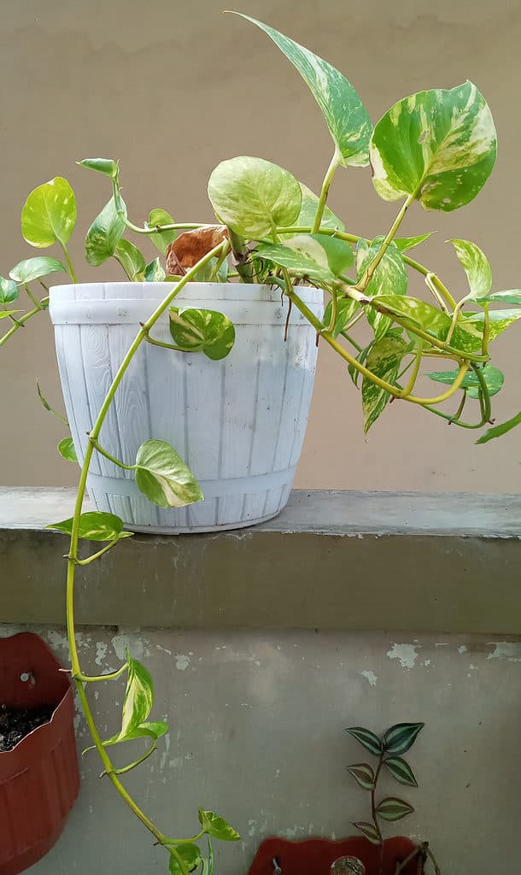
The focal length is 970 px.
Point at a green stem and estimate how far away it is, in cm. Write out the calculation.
Location: (325, 190)
Opposite edges: (313, 232), (336, 149)
Size in pixels = √((336 − 313)² + (232 − 149)²) = 86 px
Real size ≈ 6.2 cm
Depth = focal length × real size ÷ size in pixels = 970 × 6.2 ÷ 86 = 69.9 cm
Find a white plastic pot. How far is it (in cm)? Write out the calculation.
Location: (188, 398)
Opposite edges: (51, 320), (298, 459)
Size in pixels = √((298 − 51)² + (459 − 320)²) = 283 px
Real size ≈ 23.0 cm
Depth = focal length × real size ÷ size in pixels = 970 × 23.0 ÷ 283 = 78.8 cm
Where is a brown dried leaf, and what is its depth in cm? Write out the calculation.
Location: (193, 247)
Opposite edges: (166, 266), (225, 225)
Size in pixels = √((225 − 166)² + (266 − 225)²) = 72 px
Real size ≈ 5.7 cm
Depth = focal length × real size ÷ size in pixels = 970 × 5.7 ÷ 72 = 76.8 cm
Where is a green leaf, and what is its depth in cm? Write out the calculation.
Location: (329, 99)
Opposite edges: (239, 13), (367, 161)
Size in pixels = √((367 − 239)² + (161 − 13)²) = 196 px
Real size ≈ 13.7 cm
Depth = focal length × real size ÷ size in pixels = 970 × 13.7 ÷ 196 = 67.8 cm
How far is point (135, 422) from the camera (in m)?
0.777
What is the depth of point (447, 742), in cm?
93.1
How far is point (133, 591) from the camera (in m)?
0.878
